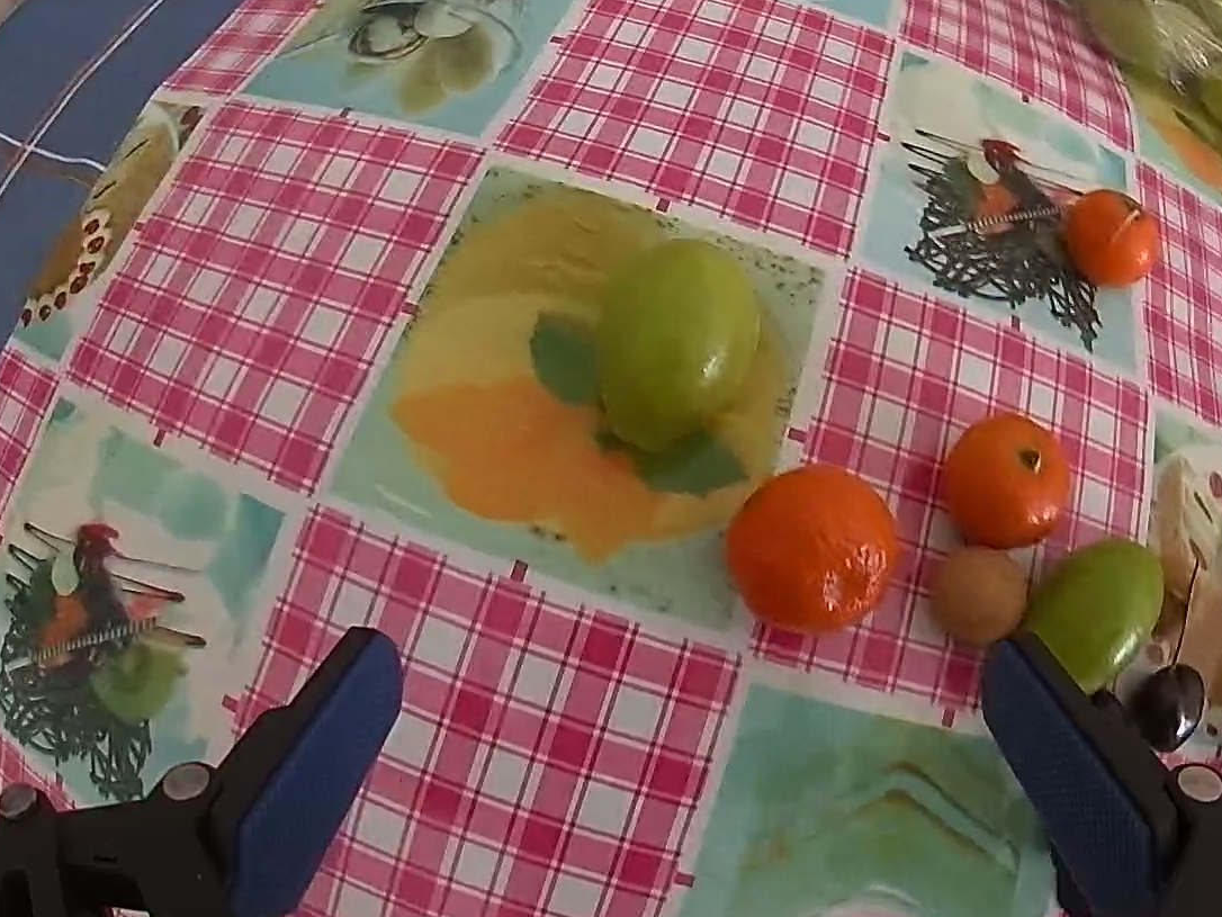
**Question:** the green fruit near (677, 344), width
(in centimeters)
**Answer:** 3.9cm.

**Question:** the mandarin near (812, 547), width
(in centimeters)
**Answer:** 4.0cm.

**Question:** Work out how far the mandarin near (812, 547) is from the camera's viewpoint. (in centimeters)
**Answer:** 14.5cm.

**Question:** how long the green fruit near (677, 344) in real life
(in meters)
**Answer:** 0.055m.

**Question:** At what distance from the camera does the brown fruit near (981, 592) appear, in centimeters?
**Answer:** 16.1cm.

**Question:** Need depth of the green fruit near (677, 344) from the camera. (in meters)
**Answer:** 0.161m.

